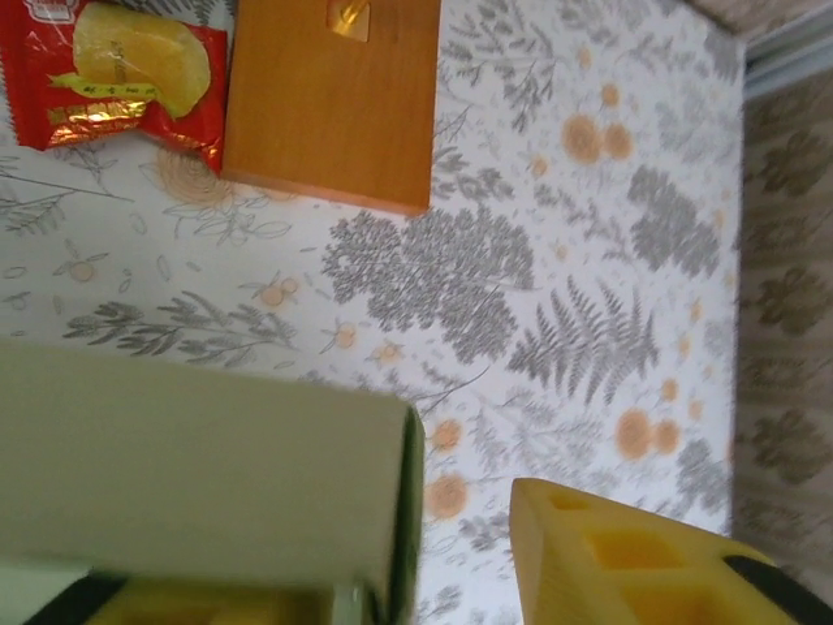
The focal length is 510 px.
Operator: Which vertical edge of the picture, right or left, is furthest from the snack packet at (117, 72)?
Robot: Right
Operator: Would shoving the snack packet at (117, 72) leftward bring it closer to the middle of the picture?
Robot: No
